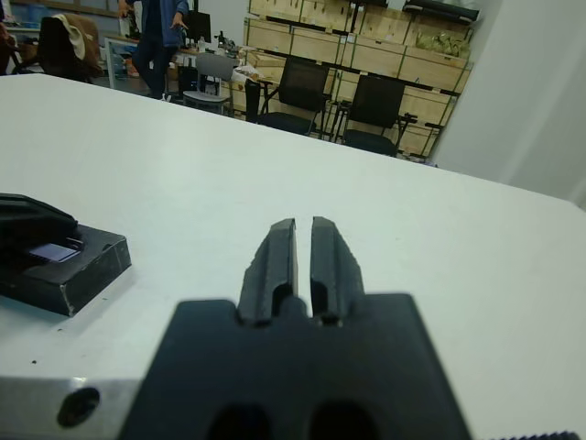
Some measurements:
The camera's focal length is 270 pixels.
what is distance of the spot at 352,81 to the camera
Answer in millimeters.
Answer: roughly 3510 millimeters
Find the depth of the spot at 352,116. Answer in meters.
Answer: roughly 3.187 meters
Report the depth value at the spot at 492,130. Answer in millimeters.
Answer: roughly 2988 millimeters
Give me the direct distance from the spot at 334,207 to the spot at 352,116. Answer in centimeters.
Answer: roughly 318.0 centimeters
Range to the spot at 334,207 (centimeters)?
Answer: roughly 36.0 centimeters
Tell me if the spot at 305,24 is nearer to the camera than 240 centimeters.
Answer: no
